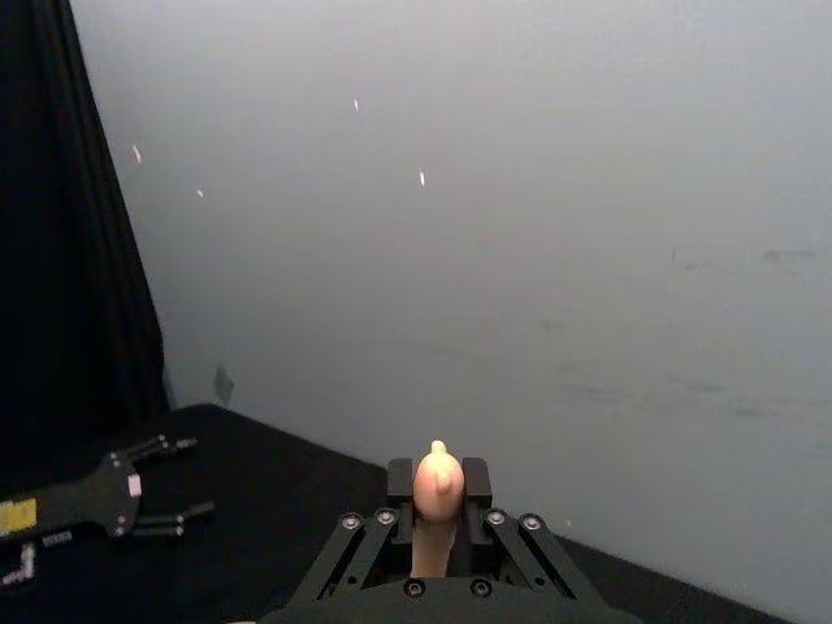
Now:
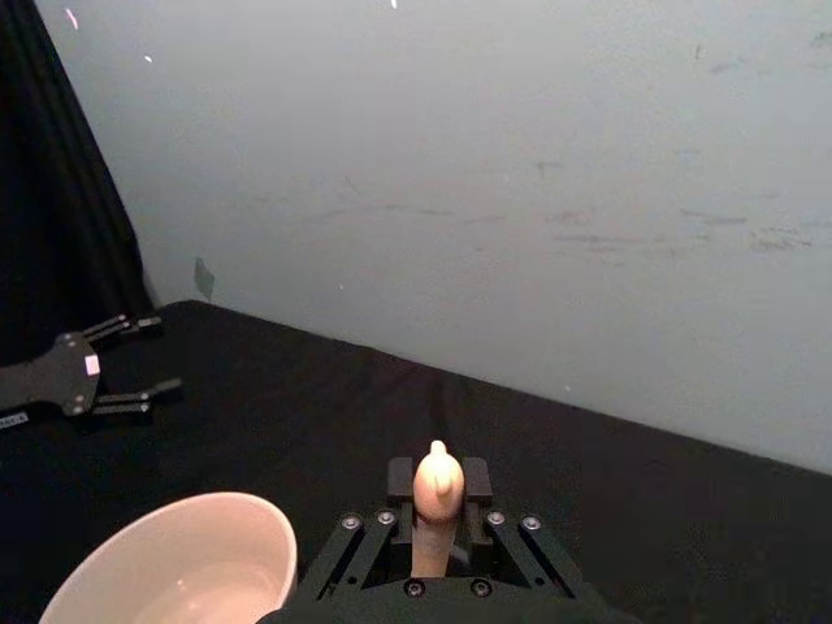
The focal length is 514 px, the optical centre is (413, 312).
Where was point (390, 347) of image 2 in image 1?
hidden
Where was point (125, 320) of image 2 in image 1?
[164, 440]
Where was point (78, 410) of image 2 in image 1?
[120, 531]
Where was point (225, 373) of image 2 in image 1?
[242, 485]
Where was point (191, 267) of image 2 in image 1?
[213, 372]
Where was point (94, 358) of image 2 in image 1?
[136, 479]
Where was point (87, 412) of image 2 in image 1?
[127, 534]
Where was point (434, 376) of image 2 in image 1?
hidden
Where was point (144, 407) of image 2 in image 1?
[179, 530]
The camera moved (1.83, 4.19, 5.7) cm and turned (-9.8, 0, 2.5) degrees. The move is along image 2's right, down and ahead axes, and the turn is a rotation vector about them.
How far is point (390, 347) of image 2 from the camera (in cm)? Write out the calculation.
Same point in image 1: hidden, so can't triangulate
Estimated depth ≈ 60.8 cm
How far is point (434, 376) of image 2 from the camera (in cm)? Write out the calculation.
Same point in image 1: hidden, so can't triangulate
Estimated depth ≈ 54.4 cm
